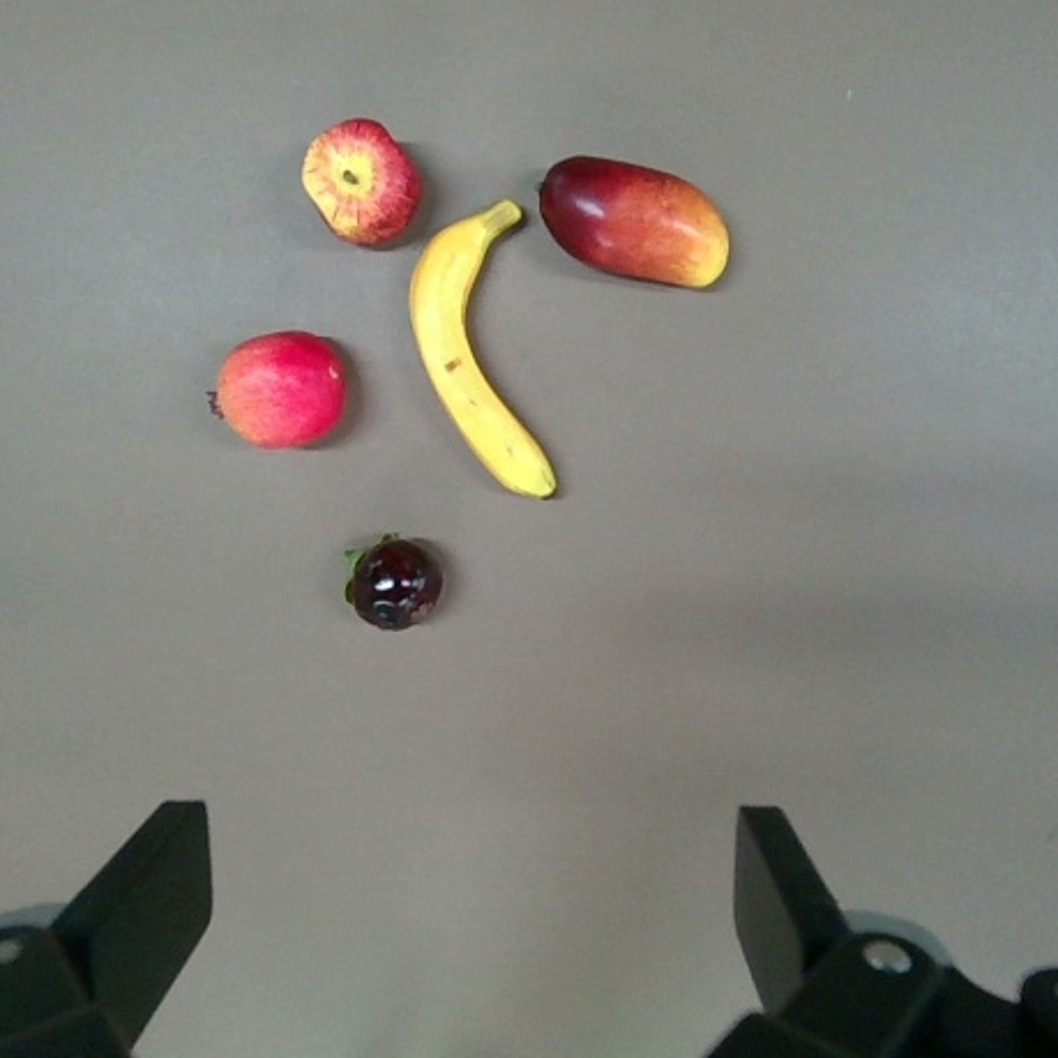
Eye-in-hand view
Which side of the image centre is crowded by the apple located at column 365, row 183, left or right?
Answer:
Left.
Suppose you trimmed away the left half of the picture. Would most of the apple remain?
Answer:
No.
